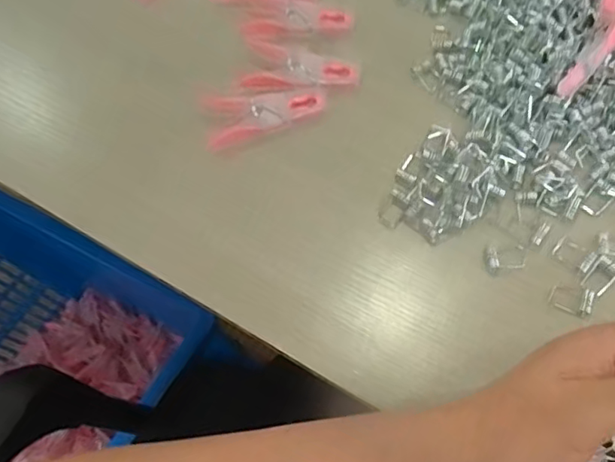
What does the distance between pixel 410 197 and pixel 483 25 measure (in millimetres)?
140

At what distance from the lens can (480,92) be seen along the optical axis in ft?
1.18

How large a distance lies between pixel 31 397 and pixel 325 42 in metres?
0.34

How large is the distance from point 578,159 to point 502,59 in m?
0.08

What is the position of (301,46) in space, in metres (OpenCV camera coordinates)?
(0.001, -0.124, 0.408)

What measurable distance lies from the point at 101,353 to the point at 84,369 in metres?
0.04

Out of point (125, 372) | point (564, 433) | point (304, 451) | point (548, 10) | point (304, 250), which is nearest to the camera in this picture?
point (564, 433)

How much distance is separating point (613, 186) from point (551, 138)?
0.05m

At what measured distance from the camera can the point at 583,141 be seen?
0.33 m

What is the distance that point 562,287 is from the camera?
0.950 ft

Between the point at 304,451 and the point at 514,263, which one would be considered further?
the point at 514,263

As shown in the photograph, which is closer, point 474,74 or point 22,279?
point 474,74

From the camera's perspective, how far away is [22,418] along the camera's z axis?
458 millimetres

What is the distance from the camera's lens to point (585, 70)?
12.90 inches

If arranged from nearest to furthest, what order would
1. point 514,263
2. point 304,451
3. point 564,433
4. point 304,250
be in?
point 564,433, point 304,451, point 514,263, point 304,250

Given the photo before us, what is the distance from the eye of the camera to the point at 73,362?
3.415 feet

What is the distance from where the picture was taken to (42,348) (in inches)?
42.55

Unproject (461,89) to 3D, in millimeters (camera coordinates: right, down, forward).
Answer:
(102, -91, 364)

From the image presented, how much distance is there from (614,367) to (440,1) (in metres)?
0.30

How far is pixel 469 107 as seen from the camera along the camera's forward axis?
1.171ft

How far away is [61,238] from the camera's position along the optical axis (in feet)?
3.50

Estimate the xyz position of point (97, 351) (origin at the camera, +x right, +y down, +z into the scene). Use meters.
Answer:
(-0.353, 0.218, 1.056)

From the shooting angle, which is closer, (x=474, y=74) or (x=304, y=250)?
(x=474, y=74)
